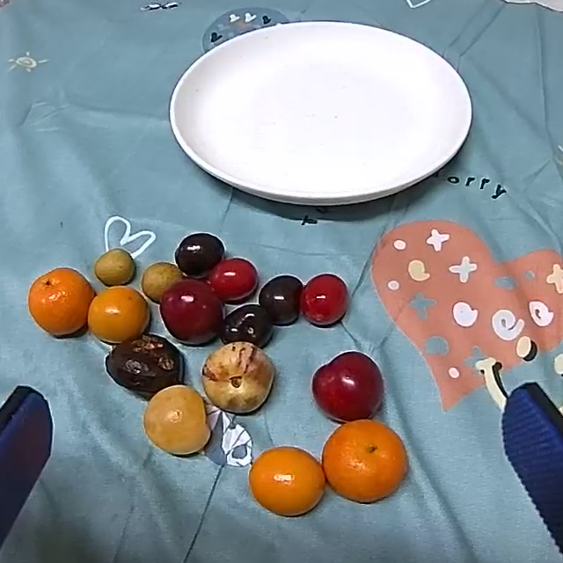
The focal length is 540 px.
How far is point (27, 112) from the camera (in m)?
0.506
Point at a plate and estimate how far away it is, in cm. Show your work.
Pixel: (320, 109)
Edges: (169, 113), (472, 113)
Size in the image = 472 - 169 = 303 px
True size: about 25.5 cm
Distance = focal length * true size / size in the image = 540 * 25.5 / 303 = 45.4 cm
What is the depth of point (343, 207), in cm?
40.2
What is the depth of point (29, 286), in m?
0.341
